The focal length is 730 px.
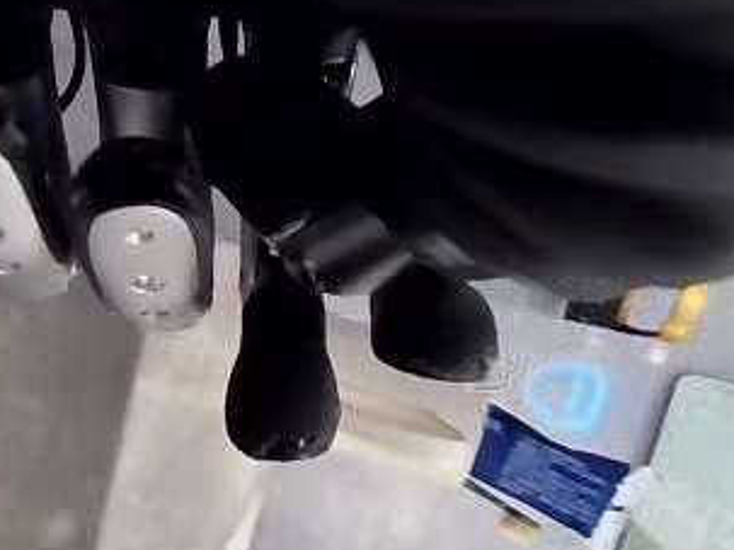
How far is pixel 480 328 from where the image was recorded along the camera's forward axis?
4.88 inches

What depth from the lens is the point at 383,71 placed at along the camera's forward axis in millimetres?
67

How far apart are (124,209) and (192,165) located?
0.036ft

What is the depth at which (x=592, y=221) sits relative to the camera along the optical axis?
0.064 metres

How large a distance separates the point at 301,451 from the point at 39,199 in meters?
0.060

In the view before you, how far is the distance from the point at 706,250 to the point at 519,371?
1.997ft

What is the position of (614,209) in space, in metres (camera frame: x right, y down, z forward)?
(0.019, -0.005, 0.062)

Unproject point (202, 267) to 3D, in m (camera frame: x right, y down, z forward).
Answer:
(-0.023, -0.001, 0.102)

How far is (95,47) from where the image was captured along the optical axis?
88mm

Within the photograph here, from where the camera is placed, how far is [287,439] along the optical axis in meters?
0.121

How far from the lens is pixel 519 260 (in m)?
0.074

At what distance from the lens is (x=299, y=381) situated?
123 millimetres

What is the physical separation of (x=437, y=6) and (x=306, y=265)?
4.0 centimetres

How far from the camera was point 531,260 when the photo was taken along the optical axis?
73 millimetres

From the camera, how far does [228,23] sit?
0.295ft

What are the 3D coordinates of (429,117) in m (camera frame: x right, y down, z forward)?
(0.005, -0.013, 0.066)
